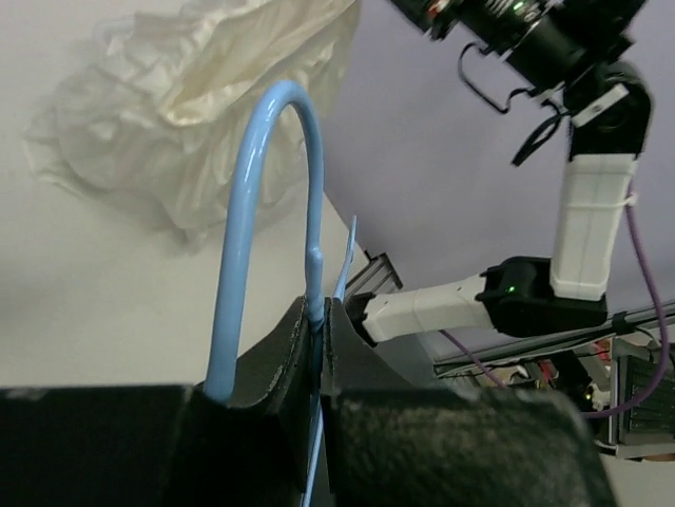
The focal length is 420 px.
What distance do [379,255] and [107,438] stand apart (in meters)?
0.99

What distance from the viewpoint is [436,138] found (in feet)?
2.68

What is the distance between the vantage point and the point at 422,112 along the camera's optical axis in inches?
31.82

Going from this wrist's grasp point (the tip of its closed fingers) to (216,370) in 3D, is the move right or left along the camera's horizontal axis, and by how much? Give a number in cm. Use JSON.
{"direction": "left", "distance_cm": 1.7}

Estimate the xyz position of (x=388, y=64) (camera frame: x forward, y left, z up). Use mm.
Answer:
(804, -104, 376)

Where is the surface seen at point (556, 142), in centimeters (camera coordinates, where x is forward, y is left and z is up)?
(70.8, -38.1, 20.0)

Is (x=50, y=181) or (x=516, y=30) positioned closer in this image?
(x=516, y=30)

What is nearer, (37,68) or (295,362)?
(295,362)

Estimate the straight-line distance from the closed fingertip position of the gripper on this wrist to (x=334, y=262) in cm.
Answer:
73.9

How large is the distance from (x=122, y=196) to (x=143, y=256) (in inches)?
3.81

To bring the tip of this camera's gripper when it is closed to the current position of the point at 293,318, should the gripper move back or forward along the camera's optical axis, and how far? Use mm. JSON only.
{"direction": "back", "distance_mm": 30}

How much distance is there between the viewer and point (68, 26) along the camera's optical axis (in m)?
0.66

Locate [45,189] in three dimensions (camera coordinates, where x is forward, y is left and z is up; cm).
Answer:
(54.9, 38.8, 9.2)

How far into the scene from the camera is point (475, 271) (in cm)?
89.4

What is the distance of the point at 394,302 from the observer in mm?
641

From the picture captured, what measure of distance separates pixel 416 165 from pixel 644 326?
19.93 inches

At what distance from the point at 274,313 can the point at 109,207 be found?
310mm

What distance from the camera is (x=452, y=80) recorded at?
29.72 inches

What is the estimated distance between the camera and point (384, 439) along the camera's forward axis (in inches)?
1.23

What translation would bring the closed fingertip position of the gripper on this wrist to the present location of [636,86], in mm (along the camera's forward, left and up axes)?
(180, -247, 155)

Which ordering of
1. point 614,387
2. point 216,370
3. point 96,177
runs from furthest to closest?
1. point 614,387
2. point 96,177
3. point 216,370

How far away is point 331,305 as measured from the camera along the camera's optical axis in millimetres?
131

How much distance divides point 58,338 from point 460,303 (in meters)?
0.51

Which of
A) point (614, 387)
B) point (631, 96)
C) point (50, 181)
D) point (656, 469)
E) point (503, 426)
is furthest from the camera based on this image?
point (656, 469)

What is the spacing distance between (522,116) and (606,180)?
37.9 centimetres

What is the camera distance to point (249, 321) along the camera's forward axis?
691mm

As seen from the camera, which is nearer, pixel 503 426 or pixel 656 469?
pixel 503 426
